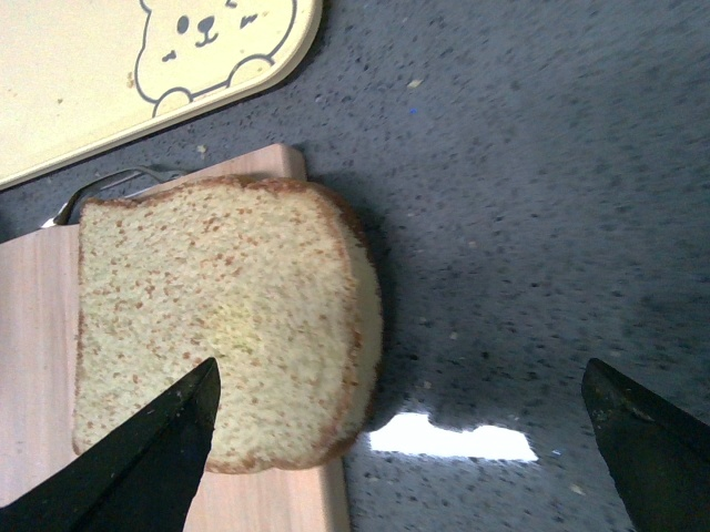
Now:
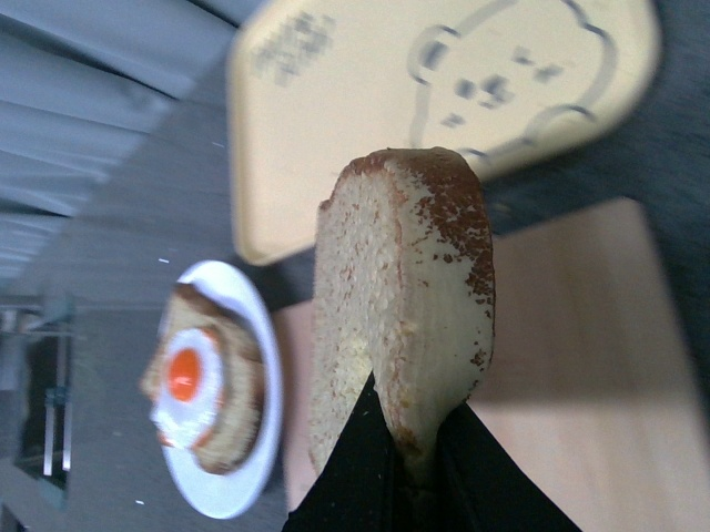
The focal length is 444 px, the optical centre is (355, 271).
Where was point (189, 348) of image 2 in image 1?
out of view
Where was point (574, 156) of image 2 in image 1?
[257, 101]
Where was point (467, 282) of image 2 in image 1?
moved
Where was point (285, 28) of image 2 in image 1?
out of view
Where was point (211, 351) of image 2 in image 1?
out of view
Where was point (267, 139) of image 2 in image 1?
out of view
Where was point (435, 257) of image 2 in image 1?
moved
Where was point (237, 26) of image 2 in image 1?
out of view
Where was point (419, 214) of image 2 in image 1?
moved
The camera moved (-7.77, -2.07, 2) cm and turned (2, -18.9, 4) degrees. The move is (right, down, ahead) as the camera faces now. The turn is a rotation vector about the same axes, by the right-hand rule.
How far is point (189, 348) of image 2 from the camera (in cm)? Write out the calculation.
Same point in image 1: out of view, so can't triangulate
Depth by eye ≈ 33.5 cm
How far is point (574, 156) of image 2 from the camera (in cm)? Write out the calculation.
Same point in image 1: (257, 101)
Lens distortion: small
Corrected for the turn = (257, 101) rotated by (-2, 18.9, -4) degrees = (395, 124)
Parallax in x = 395 - 574 = -179 px
Pixels from centre = 395 - 355 = 40 px
Depth = (focal length × move right - pixels from centre × move ahead) / parallax = (444 × (-7.77) - 40 × 2) / (-179) = (-3449.88 - 80) / (-179) = -3529.88 / (-179) = 19.7 cm
